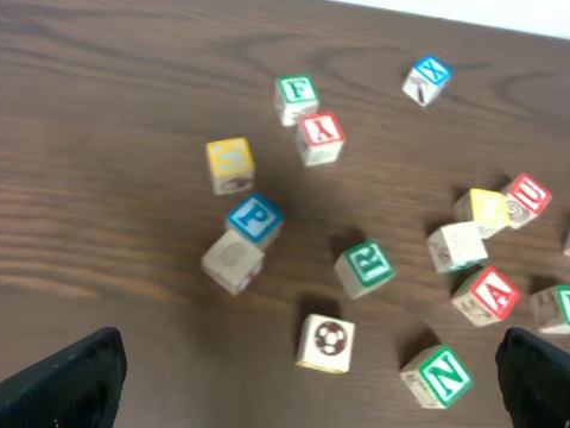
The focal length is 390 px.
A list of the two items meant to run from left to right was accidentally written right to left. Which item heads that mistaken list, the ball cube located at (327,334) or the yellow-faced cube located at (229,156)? the ball cube
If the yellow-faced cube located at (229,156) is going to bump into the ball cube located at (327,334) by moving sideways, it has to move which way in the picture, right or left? right
